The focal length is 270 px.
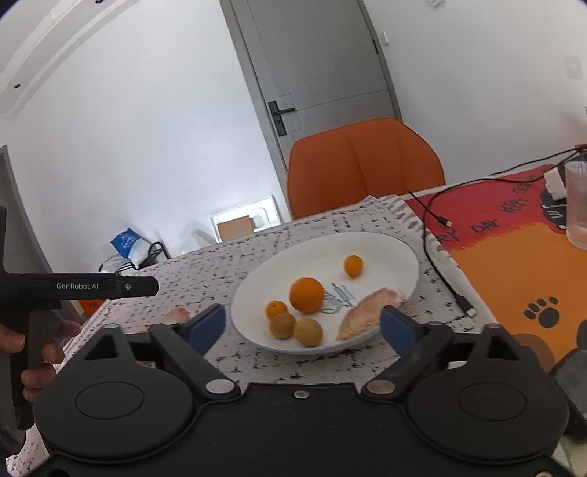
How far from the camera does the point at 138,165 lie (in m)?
1.69

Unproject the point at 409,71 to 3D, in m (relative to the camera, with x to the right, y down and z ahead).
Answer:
(0.582, -0.912, 1.174)

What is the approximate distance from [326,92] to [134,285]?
5.436 ft

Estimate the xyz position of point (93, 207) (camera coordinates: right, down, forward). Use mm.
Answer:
(-1724, -292, 1796)

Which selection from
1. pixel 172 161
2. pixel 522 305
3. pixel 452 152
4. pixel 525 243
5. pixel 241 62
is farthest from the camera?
pixel 172 161

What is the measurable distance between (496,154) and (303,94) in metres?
1.19

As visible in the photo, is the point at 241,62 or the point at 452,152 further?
the point at 241,62

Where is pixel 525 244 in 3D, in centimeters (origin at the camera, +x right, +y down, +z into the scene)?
(29.8, 0.3, 27.3)

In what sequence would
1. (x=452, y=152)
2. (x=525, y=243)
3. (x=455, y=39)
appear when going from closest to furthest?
1. (x=525, y=243)
2. (x=455, y=39)
3. (x=452, y=152)

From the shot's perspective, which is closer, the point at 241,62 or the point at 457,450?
the point at 457,450

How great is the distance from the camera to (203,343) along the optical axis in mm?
103

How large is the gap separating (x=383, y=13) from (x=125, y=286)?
5.606ft

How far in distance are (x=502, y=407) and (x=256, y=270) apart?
32.6cm

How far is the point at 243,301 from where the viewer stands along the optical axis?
0.997 feet

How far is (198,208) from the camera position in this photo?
1.84 m

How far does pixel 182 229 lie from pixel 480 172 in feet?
6.19

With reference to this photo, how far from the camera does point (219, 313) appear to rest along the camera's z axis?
11.9cm

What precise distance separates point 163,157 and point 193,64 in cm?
68.2

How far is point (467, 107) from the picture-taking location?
83.0cm

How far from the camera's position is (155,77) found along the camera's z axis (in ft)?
4.72

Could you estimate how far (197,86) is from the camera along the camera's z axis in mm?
1492

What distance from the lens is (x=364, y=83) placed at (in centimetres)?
148.8

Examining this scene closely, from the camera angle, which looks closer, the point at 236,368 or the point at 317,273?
the point at 236,368
